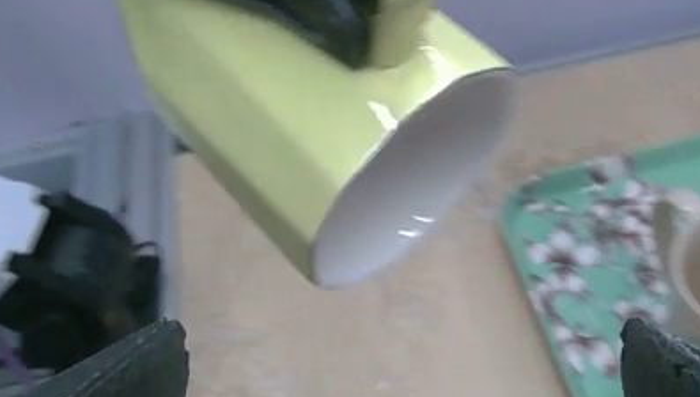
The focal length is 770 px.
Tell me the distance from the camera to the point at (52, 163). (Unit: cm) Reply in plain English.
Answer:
The camera is separated from the point at (52, 163) by 74.5 centimetres.
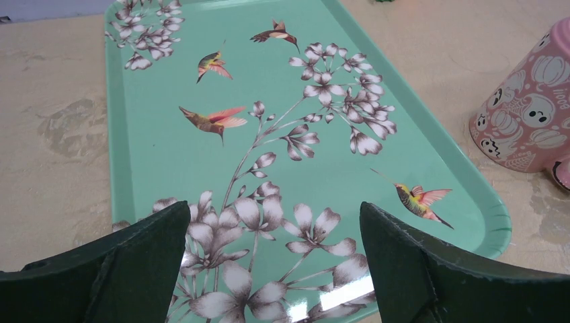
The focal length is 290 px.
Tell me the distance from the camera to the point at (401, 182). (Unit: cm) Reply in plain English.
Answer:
The camera is separated from the point at (401, 182) by 26.8 centimetres.
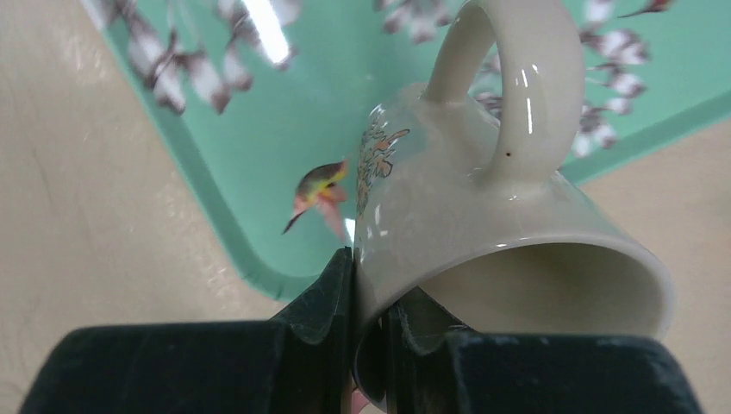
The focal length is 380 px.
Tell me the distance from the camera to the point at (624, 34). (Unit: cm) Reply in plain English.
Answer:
The camera is separated from the point at (624, 34) by 24.4 centimetres.
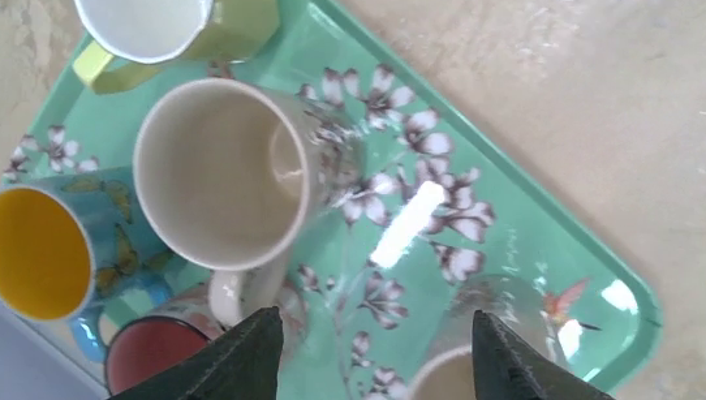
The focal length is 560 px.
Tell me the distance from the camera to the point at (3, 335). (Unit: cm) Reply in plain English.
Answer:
The camera is separated from the point at (3, 335) by 54.5 centimetres.
